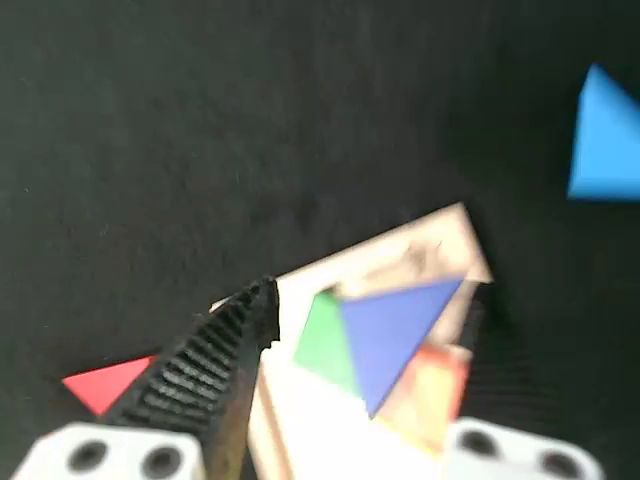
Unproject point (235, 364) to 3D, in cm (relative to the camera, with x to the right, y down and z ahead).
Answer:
(-1.7, 2.8, 9.6)

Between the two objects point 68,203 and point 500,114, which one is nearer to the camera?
point 500,114

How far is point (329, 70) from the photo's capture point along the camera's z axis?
7.74 inches

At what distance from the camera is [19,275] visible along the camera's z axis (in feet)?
0.99

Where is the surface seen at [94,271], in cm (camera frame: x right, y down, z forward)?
(-13.1, 2.3, 27.2)

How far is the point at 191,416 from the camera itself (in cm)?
8.3

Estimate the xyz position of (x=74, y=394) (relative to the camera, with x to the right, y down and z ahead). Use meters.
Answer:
(-0.150, 0.101, 0.285)

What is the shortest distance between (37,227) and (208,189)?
0.14 metres

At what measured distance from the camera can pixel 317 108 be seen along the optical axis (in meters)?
0.20

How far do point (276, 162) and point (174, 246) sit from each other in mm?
78

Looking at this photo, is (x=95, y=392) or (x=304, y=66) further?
(x=95, y=392)

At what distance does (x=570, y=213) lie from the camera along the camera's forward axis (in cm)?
16.2

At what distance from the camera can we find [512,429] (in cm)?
7.9

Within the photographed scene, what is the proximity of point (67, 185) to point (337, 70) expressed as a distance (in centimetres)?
18.4

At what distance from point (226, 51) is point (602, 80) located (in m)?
0.16

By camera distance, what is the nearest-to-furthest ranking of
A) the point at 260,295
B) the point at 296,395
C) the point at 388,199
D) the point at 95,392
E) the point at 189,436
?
the point at 189,436, the point at 260,295, the point at 388,199, the point at 296,395, the point at 95,392

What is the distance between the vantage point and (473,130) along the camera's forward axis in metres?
0.17

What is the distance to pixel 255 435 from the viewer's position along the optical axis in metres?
0.22

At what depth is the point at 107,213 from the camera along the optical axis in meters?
0.26

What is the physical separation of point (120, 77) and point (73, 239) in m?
0.10

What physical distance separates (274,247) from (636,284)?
14.3 cm

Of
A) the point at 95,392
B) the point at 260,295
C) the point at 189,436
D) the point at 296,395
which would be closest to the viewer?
the point at 189,436
